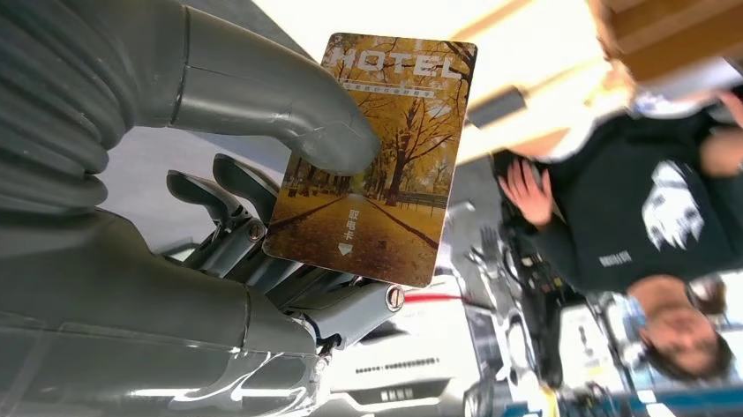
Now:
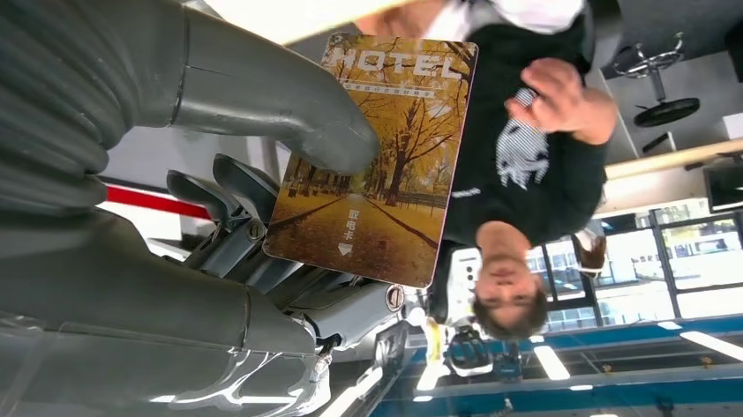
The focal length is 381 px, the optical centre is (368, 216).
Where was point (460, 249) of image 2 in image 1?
[568, 309]
